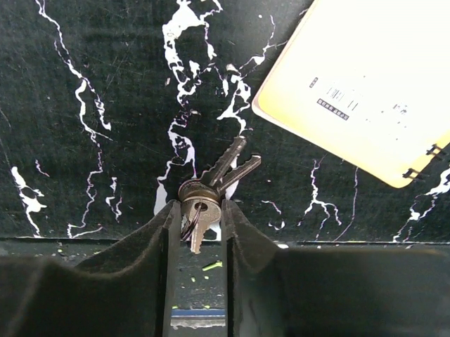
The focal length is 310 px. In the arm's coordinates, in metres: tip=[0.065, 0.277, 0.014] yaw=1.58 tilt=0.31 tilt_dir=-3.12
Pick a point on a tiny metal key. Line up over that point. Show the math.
Tiny metal key: pixel (202, 191)
Going straight down, the gripper lands at: (200, 207)
Gap right in the image ≈ 0.002 m
Gap up in the image ≈ 0.013 m
Image right, in the arm's axes = (cos(yaw), sin(yaw)) = (cos(1.58), sin(1.58)) = (-0.009, 1.000)
Image up, in the arm's axes = (-sin(yaw), cos(yaw)) = (-1.000, -0.009)
Move = gap right × image right + gap up × image up = 0.002 × (-0.009, 1.000) + 0.013 × (-1.000, -0.009) = (-0.013, 0.002) m
Target = tip + move = (0.065, 0.277) + (-0.013, 0.002) = (0.052, 0.279) m
Distance to move = √((-0.013)² + 0.002²) = 0.013 m
Lined up to begin with (within 0.02 m)? 0.013 < 0.02, so yes
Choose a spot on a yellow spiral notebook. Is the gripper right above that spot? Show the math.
Yellow spiral notebook: pixel (390, 71)
Going straight down, the gripper lands at: (200, 207)
Gap right in the image ≈ 0.071 m
Gap up in the image ≈ 0.067 m
Image right, in the arm's axes = (cos(yaw), sin(yaw)) = (cos(1.58), sin(1.58)) = (-0.009, 1.000)
Image up, in the arm's axes = (-sin(yaw), cos(yaw)) = (-1.000, -0.009)
Move = gap right × image right + gap up × image up = 0.071 × (-0.009, 1.000) + 0.067 × (-1.000, -0.009) = (-0.068, 0.070) m
Target = tip + move = (0.065, 0.277) + (-0.068, 0.070) = (-0.003, 0.347) m
Distance to move = √((-0.068)² + 0.070²) = 0.098 m
Lined up (within 0.02 m)? 0.098 ≥ 0.02, so no
